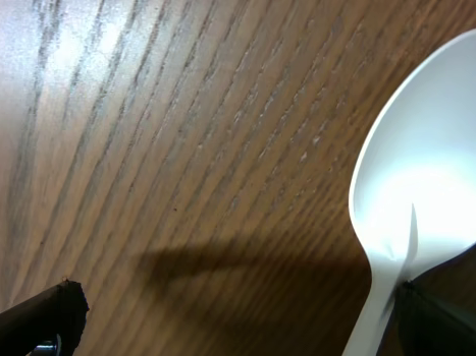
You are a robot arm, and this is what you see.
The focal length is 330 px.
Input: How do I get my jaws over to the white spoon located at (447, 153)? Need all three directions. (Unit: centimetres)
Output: Right by 5.8 cm, up by 4.1 cm, forward by 1.3 cm.
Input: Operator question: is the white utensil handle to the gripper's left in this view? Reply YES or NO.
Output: NO.
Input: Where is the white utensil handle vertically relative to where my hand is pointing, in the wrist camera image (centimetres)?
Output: Down by 0.9 cm.
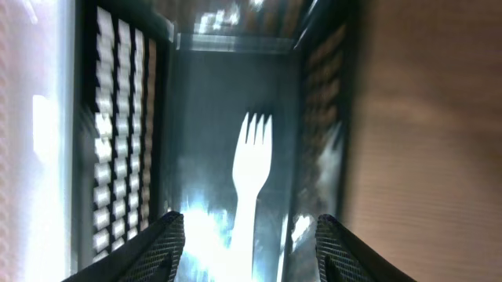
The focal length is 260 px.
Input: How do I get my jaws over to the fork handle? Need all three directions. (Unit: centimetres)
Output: Left by 0.5 cm, down by 8.2 cm, forward by 8.3 cm.
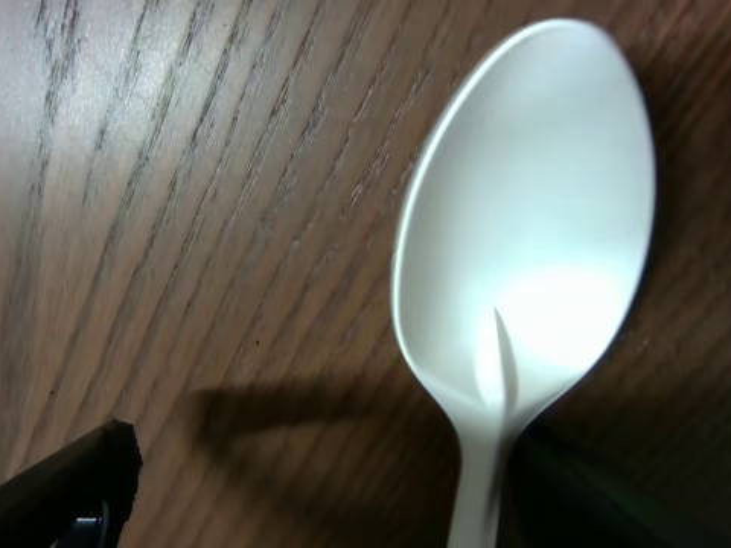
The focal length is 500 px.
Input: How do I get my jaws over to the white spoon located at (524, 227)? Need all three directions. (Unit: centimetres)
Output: Right by 3.5 cm, up by 4.3 cm, forward by 0.6 cm.
